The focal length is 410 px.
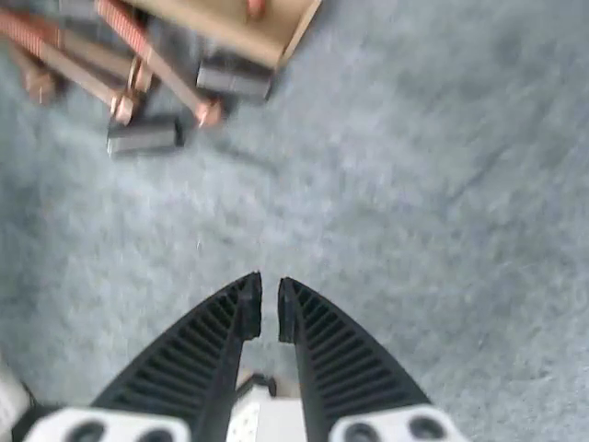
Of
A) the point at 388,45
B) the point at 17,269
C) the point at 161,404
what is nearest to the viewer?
the point at 161,404

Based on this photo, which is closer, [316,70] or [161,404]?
[161,404]

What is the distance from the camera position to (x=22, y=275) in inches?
9.80

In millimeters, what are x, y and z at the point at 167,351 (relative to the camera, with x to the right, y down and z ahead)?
(-31, 30, 95)

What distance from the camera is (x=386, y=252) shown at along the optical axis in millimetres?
241

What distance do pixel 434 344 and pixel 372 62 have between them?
6.74 inches

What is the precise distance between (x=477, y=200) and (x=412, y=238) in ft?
0.13

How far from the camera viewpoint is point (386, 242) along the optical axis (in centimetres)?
23.9

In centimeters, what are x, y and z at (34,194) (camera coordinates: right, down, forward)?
(-15.1, -1.5, 23.3)

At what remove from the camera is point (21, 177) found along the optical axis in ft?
0.76

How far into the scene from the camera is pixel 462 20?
205 mm

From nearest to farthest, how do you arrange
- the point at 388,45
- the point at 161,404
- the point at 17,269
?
the point at 161,404, the point at 388,45, the point at 17,269

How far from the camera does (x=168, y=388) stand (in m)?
0.09

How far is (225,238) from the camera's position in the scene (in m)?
0.24

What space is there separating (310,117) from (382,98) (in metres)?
0.04

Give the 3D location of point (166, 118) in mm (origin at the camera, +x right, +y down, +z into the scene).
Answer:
(-72, -54, 219)

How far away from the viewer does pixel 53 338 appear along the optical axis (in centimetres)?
26.2

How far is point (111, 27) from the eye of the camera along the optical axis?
0.21 metres

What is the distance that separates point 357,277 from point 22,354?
0.720 feet

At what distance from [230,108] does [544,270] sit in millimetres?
201

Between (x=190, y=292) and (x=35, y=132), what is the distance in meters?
0.12

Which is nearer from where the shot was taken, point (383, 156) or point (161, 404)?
point (161, 404)

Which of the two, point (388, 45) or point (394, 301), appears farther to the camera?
point (394, 301)
